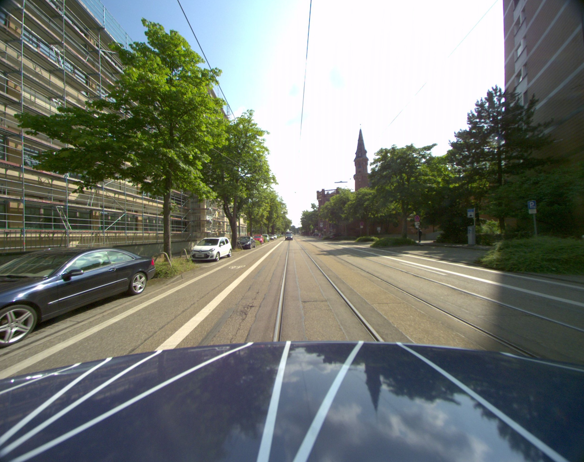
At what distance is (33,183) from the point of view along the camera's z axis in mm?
14968

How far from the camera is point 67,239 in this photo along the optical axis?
17150 mm

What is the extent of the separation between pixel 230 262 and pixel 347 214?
113 ft

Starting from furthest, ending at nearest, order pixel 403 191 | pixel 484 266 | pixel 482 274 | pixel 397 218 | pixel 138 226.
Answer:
pixel 397 218
pixel 138 226
pixel 403 191
pixel 484 266
pixel 482 274

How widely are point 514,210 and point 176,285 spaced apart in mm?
19595

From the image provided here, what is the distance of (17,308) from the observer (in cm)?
336

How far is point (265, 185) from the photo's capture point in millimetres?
23780

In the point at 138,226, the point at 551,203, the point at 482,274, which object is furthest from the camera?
the point at 138,226

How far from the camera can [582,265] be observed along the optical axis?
6526 mm

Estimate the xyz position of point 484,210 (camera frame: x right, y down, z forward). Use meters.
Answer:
(16.16, -1.73, 18.32)

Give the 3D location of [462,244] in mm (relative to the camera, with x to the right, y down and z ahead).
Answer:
(15195, 1187, 19306)

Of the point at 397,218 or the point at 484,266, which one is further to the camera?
the point at 397,218

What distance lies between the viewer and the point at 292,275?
8.23 metres

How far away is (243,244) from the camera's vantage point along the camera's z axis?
2286cm

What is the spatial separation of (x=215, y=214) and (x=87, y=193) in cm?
2398

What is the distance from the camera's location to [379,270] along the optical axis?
899cm

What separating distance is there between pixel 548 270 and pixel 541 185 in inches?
397

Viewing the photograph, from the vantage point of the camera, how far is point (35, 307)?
3.62 meters

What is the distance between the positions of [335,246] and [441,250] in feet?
31.0

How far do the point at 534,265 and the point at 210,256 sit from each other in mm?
14089

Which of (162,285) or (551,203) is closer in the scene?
(162,285)

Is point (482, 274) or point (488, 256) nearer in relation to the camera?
point (482, 274)

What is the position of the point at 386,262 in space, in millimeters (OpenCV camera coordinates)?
(4910, 1634, 11251)
